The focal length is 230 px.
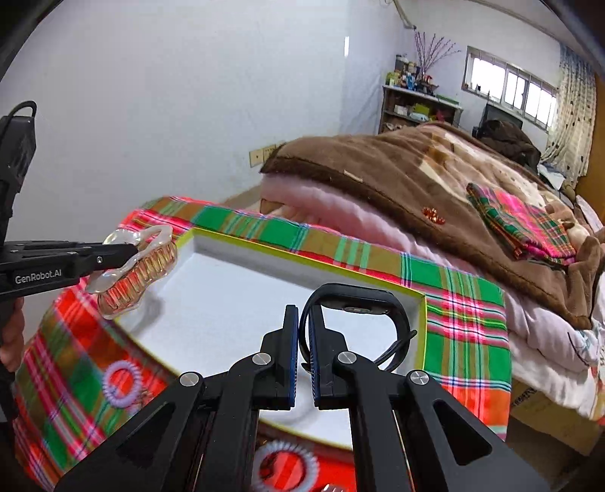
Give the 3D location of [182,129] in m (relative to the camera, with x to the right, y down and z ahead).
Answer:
(-0.484, -0.510, 0.761)

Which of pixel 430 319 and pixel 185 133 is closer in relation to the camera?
pixel 430 319

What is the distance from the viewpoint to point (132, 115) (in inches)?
22.27

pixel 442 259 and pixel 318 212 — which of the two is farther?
pixel 318 212

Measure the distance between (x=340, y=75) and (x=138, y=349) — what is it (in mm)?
1728

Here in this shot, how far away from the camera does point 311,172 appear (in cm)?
43.4

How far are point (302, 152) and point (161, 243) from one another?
1.291ft

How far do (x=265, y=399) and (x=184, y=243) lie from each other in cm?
24.6

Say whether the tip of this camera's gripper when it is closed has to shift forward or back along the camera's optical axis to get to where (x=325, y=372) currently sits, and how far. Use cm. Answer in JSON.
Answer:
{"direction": "back", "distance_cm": 5.9}

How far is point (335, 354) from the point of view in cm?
7.9

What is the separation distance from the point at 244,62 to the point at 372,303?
113.7cm

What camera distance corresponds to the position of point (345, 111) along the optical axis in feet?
4.817

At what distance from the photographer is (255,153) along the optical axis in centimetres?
112.5

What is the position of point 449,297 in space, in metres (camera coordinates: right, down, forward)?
(0.179, 0.052, 0.235)

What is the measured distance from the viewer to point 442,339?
0.198 meters

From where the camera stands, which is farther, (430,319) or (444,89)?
(444,89)

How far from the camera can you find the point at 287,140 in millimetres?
1238

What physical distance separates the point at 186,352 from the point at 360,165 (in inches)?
17.27

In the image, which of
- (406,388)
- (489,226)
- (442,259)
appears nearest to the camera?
(406,388)

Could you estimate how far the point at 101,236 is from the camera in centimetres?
69.0

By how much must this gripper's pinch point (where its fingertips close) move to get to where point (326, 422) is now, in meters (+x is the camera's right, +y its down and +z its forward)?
(0.019, 0.097, 0.020)

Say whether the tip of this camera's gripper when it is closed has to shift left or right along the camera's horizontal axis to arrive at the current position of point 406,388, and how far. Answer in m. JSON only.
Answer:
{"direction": "right", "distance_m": 0.033}

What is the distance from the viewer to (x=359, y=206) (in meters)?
0.397

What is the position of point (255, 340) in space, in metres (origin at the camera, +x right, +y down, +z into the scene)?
(-0.042, 0.079, 0.201)

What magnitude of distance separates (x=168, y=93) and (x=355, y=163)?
2.537ft

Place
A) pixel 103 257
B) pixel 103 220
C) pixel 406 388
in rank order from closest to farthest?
pixel 406 388
pixel 103 257
pixel 103 220

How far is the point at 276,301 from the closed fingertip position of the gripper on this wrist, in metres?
0.108
